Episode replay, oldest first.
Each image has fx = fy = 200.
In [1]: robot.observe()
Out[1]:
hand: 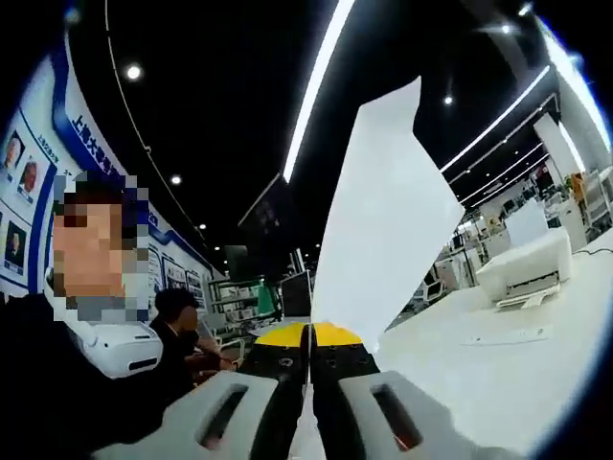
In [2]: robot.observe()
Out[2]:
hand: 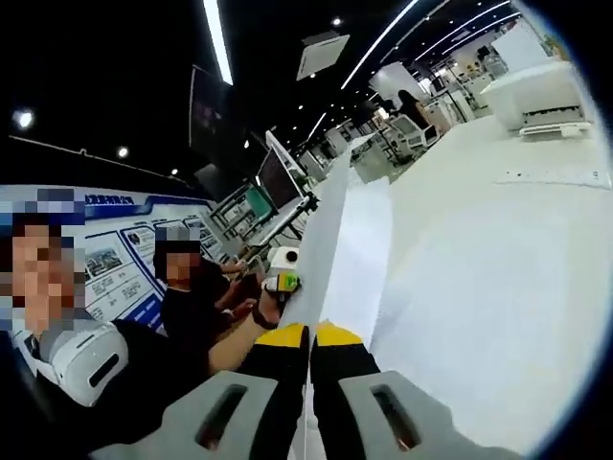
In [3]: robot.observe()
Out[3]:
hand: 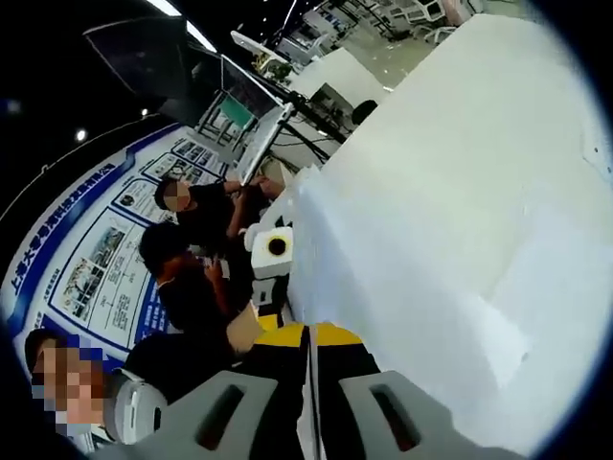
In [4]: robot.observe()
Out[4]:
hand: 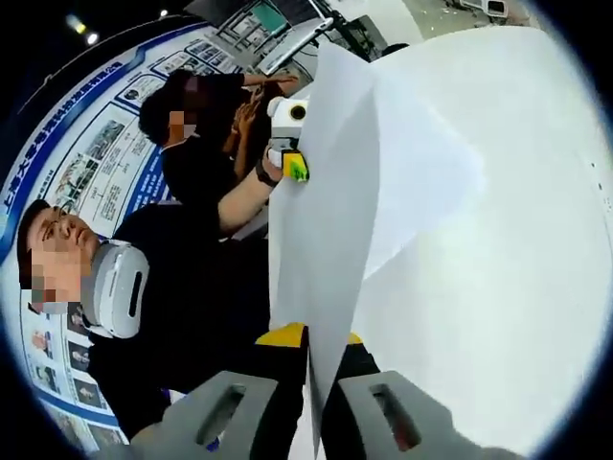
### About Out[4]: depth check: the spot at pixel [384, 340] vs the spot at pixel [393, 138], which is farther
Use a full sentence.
Comparing how far the spot at pixel [384, 340] and the spot at pixel [393, 138] are from the camera, the farther is the spot at pixel [393, 138].

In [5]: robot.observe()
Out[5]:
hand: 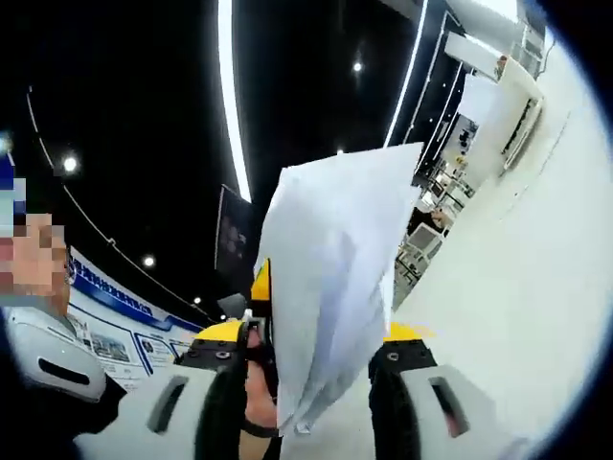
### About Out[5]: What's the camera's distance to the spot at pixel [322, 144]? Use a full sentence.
The spot at pixel [322, 144] has a depth from the camera of 2.98 meters.

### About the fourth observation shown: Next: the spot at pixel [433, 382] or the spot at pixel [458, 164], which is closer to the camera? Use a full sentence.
Of the spot at pixel [458, 164] and the spot at pixel [433, 382], the one nearer the lens is the spot at pixel [433, 382].

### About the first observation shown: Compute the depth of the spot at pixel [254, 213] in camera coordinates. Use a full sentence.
From where the picture was taken, the spot at pixel [254, 213] is about 1.14 meters away.

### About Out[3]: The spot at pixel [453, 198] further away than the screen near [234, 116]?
no

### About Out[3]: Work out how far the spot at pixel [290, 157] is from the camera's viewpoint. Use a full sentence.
Along the camera's viewing axis, the spot at pixel [290, 157] is 1.63 meters out.

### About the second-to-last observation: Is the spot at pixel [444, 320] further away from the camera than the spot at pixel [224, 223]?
no

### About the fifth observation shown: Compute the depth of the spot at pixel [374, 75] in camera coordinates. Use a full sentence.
The spot at pixel [374, 75] appears at a camera distance of 2.42 meters.

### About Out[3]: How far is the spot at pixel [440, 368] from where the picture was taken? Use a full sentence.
Relative to the camera, the spot at pixel [440, 368] sits at a depth of 0.13 meters.

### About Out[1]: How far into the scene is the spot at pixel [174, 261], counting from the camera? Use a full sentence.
The camera sees the spot at pixel [174, 261] at a depth of 2.75 meters.

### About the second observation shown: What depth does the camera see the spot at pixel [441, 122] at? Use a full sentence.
The camera is separated from the spot at pixel [441, 122] by 2.33 meters.

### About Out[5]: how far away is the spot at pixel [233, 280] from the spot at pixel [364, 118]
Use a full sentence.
The real-world distance between the spot at pixel [364, 118] and the spot at pixel [233, 280] is approximately 3.35 meters.

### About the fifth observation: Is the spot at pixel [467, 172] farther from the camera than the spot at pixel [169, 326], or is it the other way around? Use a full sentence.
Comparing the spot at pixel [467, 172] with the spot at pixel [169, 326], the object at greater depth is the spot at pixel [467, 172].

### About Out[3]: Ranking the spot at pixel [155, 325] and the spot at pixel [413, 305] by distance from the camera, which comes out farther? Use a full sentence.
Checking the spot at pixel [155, 325] against the spot at pixel [413, 305], the farther from the camera turns out to be the spot at pixel [155, 325].

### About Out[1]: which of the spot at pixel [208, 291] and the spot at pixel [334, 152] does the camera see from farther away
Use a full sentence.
Between the spot at pixel [208, 291] and the spot at pixel [334, 152], the one lying at greater depth is the spot at pixel [208, 291].

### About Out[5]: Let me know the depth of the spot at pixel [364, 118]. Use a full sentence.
The spot at pixel [364, 118] has a depth from the camera of 3.05 meters.

